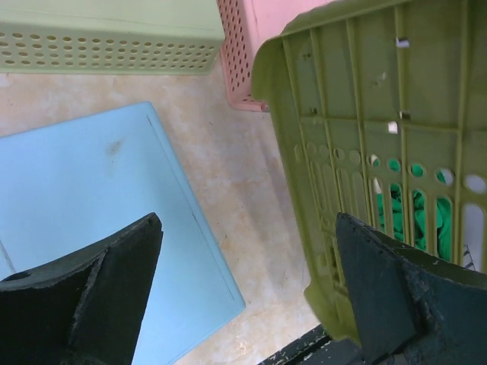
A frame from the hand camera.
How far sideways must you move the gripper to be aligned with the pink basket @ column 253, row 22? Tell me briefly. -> Just about 0.3 cm right.
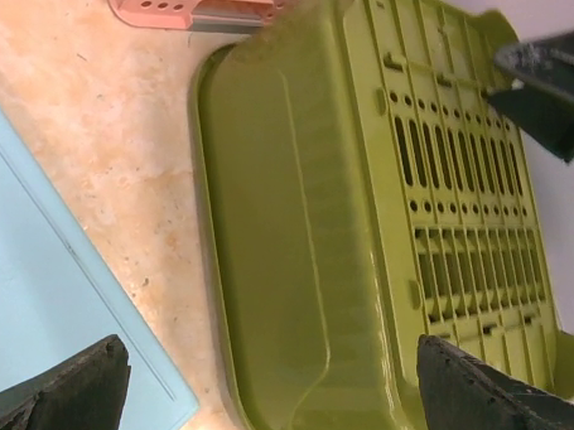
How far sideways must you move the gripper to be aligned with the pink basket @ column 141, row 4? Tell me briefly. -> Just about 10.6 cm left.
